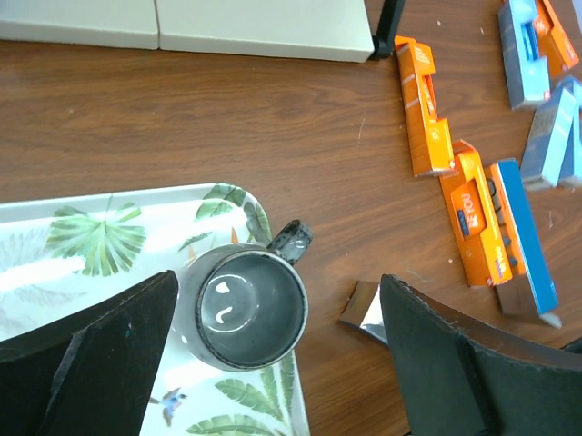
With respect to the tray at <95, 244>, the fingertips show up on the right side of the frame.
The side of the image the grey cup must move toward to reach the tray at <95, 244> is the left.
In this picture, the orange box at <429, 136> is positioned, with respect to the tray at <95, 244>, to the right.
